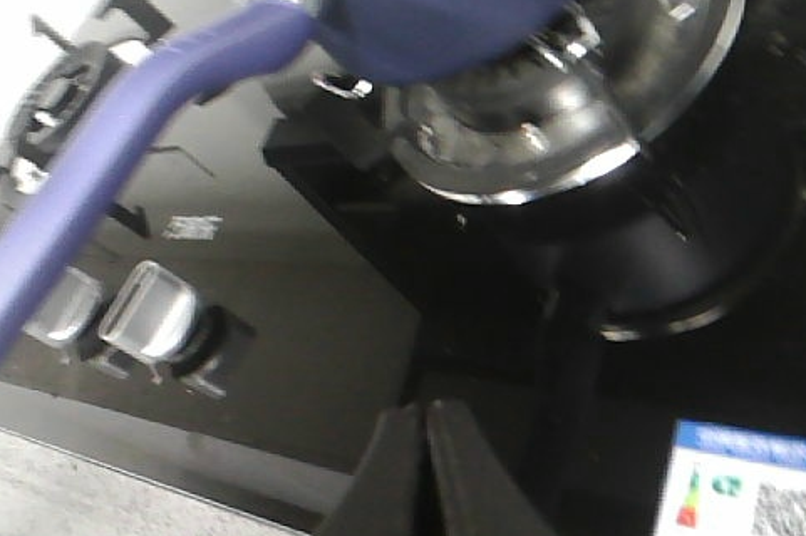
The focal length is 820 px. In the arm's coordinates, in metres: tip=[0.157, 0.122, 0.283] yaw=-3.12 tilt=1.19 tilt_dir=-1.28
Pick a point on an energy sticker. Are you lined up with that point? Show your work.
Energy sticker: pixel (738, 521)
Going straight down, the gripper lands: below the image
Gap right in the image ≈ 0.004 m
Gap up in the image ≈ 0.045 m
Image right, in the arm's axes = (cos(yaw), sin(yaw)) = (cos(-3.12), sin(-3.12)) = (-1.000, -0.022)
Image up, in the arm's axes = (-sin(yaw), cos(yaw)) = (0.022, -1.000)
Move = gap right * image right + gap up * image up = 0.004 * (-1.000, -0.022) + 0.045 * (0.022, -1.000) = (-0.003, -0.045) m
New position = tip + move = (0.157, 0.122) + (-0.003, -0.045) = (0.154, 0.077) m
Distance to move = sqrt((-0.003)^2 + (-0.045)^2) = 0.045 m
Lined up (within 0.02 m)? 0.045 >= 0.02, so no
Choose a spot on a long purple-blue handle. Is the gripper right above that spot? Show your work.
Long purple-blue handle: pixel (77, 211)
Going straight down, the gripper lands: below the image
Gap right in the image ≈ -0.103 m
Gap up in the image ≈ 0.101 m
Image right, in the arm's axes = (cos(yaw), sin(yaw)) = (cos(-3.12), sin(-3.12)) = (-1.000, -0.022)
Image up, in the arm's axes = (-sin(yaw), cos(yaw)) = (0.022, -1.000)
Move = gap right * image right + gap up * image up = -0.103 * (-1.000, -0.022) + 0.101 * (0.022, -1.000) = (0.105, -0.099) m
New position = tip + move = (0.157, 0.122) + (0.105, -0.099) = (0.262, 0.023) m
Distance to move = sqrt(0.105^2 + (-0.099)^2) = 0.144 m
Lined up (within 0.02 m)? 0.144 >= 0.02, so no
